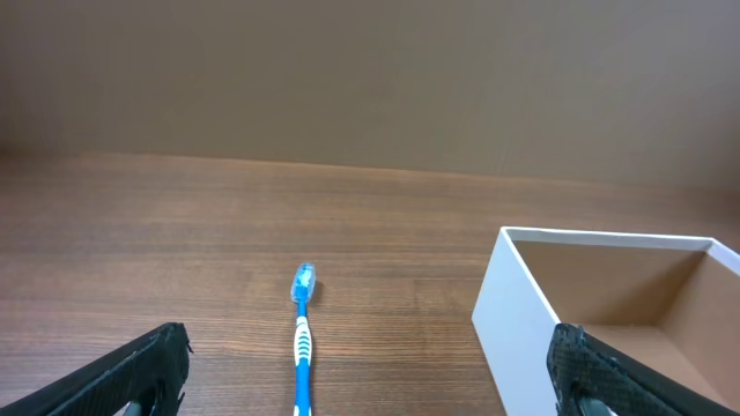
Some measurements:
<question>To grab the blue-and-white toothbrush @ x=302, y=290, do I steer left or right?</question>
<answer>left</answer>
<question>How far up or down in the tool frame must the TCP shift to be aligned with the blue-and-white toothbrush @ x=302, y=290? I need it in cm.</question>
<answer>down: 14.1</answer>
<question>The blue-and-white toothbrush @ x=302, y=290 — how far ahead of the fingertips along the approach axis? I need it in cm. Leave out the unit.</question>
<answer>19.9</answer>
